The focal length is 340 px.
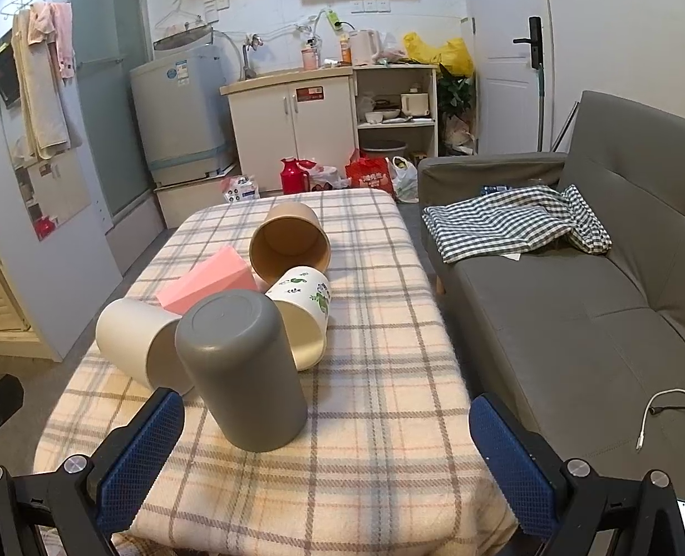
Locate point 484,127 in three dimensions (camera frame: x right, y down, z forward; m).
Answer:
(0.881, -0.936, 1.842)

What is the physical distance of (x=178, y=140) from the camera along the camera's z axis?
1.713 metres

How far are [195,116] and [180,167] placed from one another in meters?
0.331

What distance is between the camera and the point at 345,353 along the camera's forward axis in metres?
0.298

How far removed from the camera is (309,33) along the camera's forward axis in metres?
1.818

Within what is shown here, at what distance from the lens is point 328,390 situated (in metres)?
0.264

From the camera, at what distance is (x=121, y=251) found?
5.058 feet

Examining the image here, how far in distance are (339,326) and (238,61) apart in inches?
88.57

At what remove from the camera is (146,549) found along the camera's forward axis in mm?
155

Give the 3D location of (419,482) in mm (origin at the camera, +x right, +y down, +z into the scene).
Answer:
(52, 131, 190)

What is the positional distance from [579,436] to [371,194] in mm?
543

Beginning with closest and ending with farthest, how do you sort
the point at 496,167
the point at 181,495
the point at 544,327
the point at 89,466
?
1. the point at 89,466
2. the point at 181,495
3. the point at 544,327
4. the point at 496,167

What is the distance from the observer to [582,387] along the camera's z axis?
442mm

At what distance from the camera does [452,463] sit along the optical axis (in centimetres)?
19.8

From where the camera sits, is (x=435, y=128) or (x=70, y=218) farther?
(x=435, y=128)

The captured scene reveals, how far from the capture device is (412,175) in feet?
6.174

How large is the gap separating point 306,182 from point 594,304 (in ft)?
4.674

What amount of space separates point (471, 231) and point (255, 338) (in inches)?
31.82

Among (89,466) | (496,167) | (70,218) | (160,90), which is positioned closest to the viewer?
(89,466)

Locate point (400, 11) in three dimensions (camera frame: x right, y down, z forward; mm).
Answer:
(400, -1754, 1725)

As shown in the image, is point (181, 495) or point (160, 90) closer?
point (181, 495)

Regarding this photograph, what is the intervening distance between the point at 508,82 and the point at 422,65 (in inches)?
20.27
